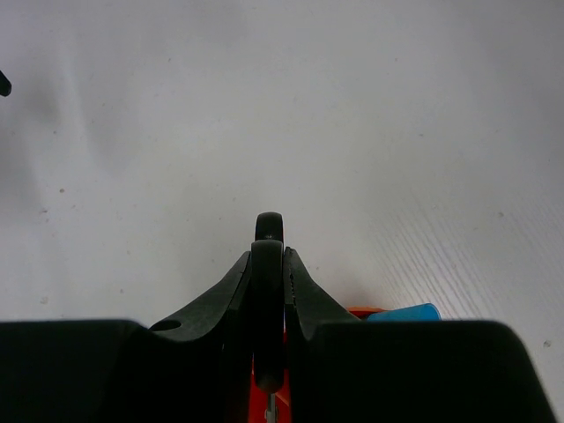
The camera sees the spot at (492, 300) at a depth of 25 cm.
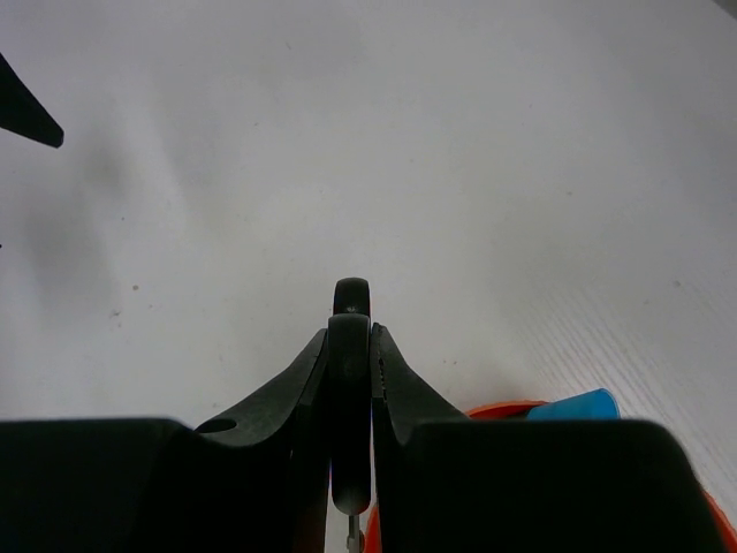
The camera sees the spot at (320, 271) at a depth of 34 cm.
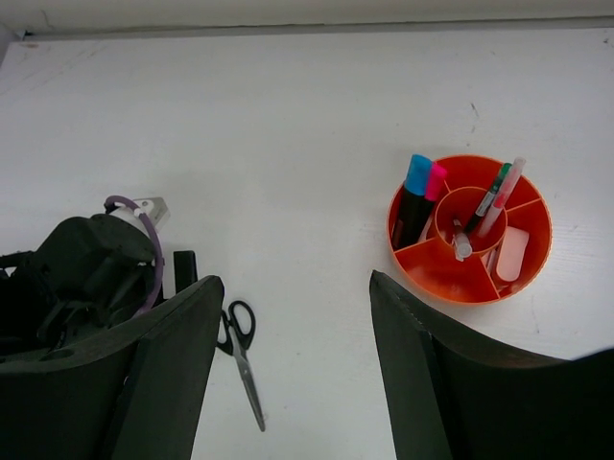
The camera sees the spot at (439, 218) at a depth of 36 cm.
